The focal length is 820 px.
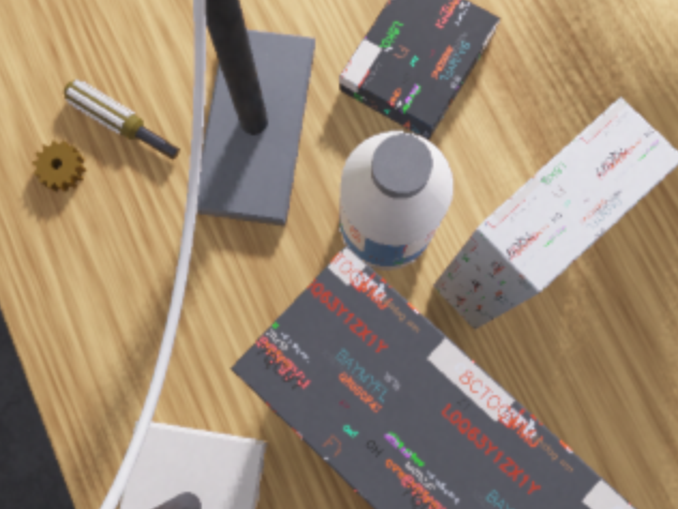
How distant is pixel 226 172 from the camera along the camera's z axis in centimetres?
52.9

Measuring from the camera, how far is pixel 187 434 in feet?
1.63

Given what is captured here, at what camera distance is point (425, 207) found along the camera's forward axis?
42.6 cm

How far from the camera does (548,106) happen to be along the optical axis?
55.3cm

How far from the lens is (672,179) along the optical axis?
0.54m

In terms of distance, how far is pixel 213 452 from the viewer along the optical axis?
49.6 centimetres

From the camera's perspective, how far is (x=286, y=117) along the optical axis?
0.54m

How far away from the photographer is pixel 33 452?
1365mm

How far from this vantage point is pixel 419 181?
401mm
